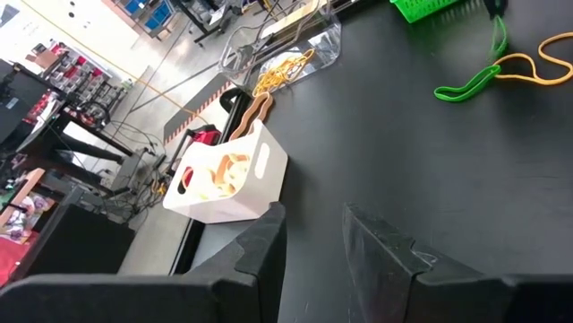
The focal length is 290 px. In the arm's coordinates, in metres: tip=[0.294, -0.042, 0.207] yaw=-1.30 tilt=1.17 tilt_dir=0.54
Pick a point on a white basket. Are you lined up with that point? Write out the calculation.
White basket: at (242, 206)
Spot straight below the gripper: below the image
Offset right in the image ≈ -0.199 m
Offset up in the image ≈ 0.176 m
Image right, in the arm's axes = (cos(yaw), sin(yaw)) = (cos(-1.30), sin(-1.30)) = (0.267, -0.964)
Image up, in the arm's axes = (-sin(yaw), cos(yaw)) = (0.964, 0.267)
Move = offset right * image right + offset up * image up = -0.199 * (0.267, -0.964) + 0.176 * (0.964, 0.267) = (0.117, 0.239) m
Goal = tip + move = (0.294, -0.042) + (0.117, 0.239) = (0.411, 0.197) m
Length of the move = sqrt(0.117^2 + 0.239^2) = 0.266 m
Lined up (within 0.02 m)? 0.266 >= 0.02, so no
